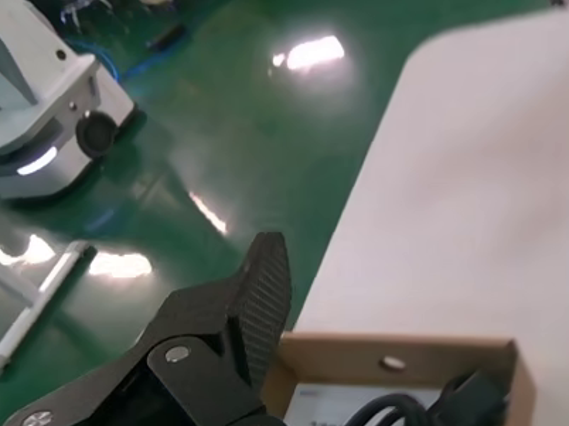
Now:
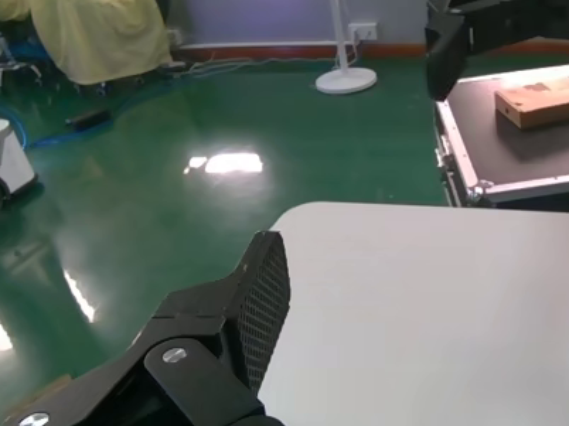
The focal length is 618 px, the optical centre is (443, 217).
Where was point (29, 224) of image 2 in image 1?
[144, 153]
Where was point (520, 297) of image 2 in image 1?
out of view
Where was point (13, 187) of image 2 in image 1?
[118, 120]
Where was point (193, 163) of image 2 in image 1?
[275, 61]
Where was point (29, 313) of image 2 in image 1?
[168, 236]
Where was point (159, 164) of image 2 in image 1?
[245, 69]
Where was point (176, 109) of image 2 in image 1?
[246, 6]
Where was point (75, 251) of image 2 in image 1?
[193, 170]
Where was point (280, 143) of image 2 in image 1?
[358, 18]
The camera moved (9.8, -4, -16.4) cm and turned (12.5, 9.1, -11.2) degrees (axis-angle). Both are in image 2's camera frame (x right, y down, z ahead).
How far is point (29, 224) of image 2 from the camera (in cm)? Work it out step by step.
In image 1: (144, 153)
Lens distortion: small
Without the rotation = (144, 153) rotated by (-12.5, -9.1, 11.2) degrees = (23, 216)
Shift in y = 216 - 224 = -8 px, too small to triangulate
Depth by eye ≈ 243.7 cm
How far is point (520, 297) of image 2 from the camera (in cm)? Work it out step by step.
In image 1: out of view, so can't triangulate
Depth by eye ≈ 69.0 cm
